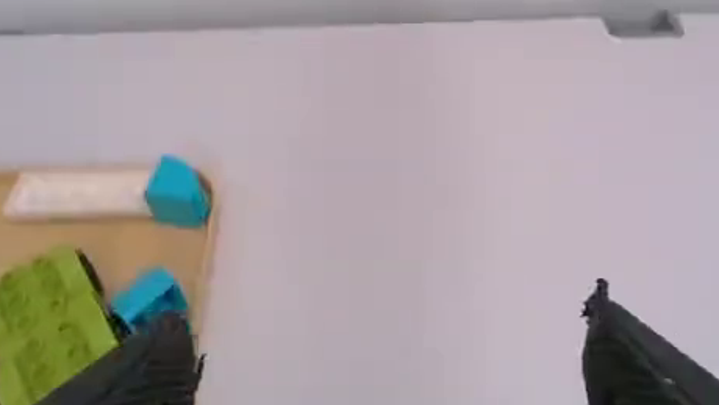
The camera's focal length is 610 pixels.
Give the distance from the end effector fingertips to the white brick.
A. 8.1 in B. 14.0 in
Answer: B. 14.0 in
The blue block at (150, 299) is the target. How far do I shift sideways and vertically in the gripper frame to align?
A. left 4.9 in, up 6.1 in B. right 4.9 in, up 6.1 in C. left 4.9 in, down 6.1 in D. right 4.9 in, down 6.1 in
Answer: C. left 4.9 in, down 6.1 in
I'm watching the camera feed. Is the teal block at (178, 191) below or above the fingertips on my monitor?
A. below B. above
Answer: B. above
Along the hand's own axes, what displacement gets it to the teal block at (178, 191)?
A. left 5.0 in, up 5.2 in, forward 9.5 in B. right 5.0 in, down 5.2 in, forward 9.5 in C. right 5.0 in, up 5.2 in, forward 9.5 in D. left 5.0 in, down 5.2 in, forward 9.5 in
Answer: D. left 5.0 in, down 5.2 in, forward 9.5 in
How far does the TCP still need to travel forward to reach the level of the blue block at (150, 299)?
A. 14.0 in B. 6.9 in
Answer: B. 6.9 in
